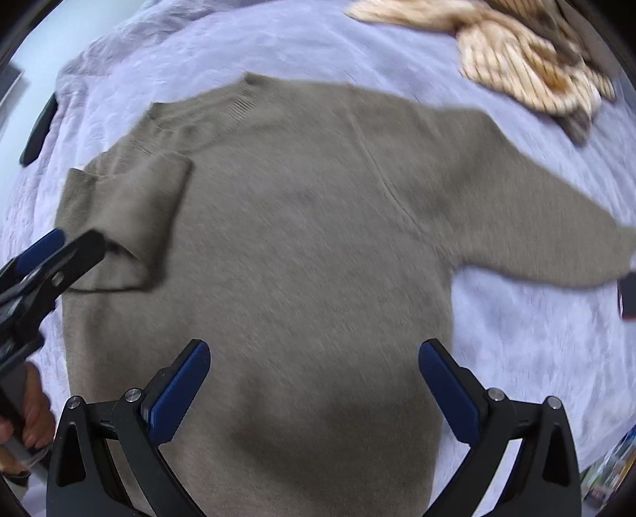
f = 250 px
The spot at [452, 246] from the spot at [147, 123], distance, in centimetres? 33.8
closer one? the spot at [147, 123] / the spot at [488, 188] spot at [488, 188]
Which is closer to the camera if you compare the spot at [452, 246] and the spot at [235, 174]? spot at [452, 246]
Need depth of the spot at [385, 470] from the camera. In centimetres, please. 12.8
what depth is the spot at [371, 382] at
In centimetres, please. 14.8
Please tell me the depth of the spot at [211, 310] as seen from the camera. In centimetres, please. 17.0
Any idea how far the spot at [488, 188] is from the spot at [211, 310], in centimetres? 24.4
